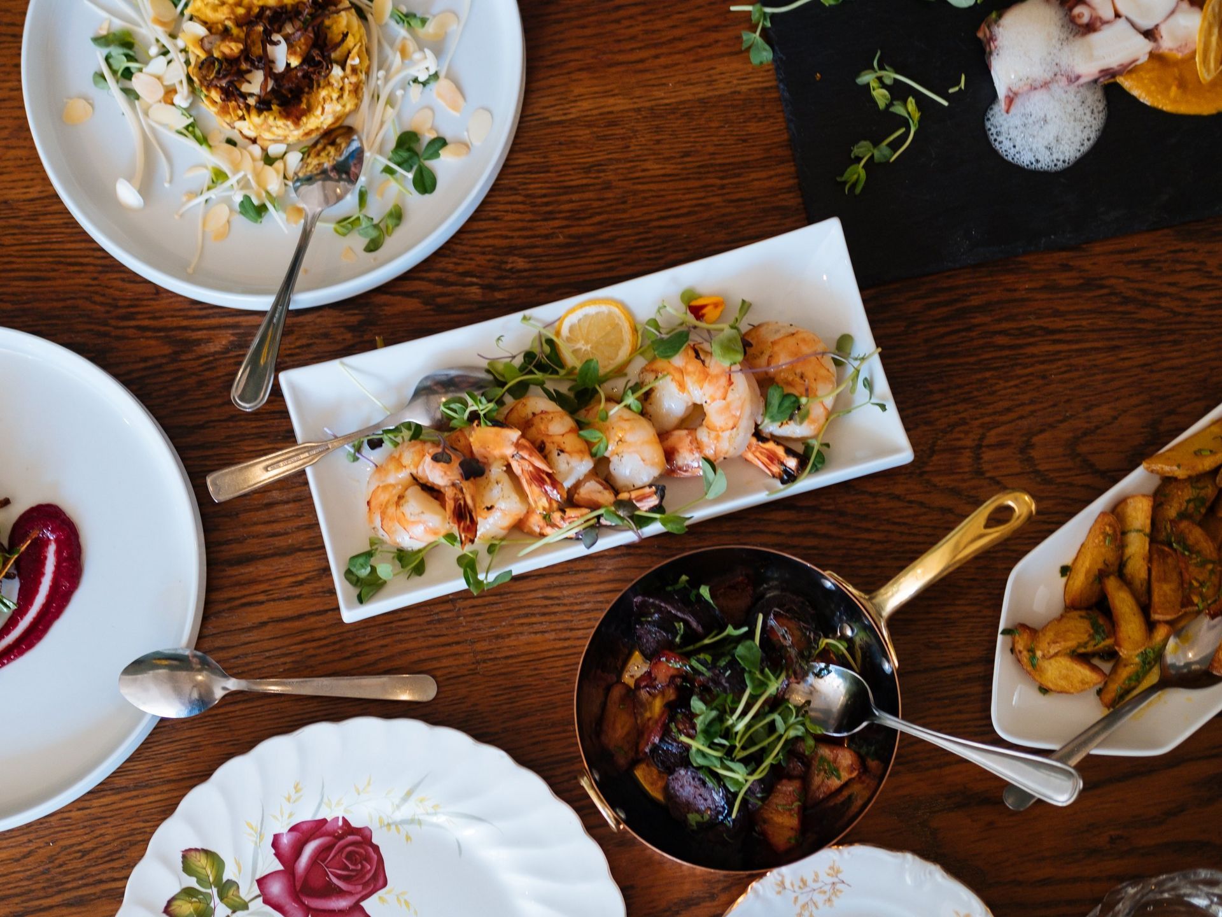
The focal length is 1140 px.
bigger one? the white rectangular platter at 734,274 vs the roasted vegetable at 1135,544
the white rectangular platter

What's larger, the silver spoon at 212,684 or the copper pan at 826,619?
the copper pan

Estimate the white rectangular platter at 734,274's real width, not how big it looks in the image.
0.144 m

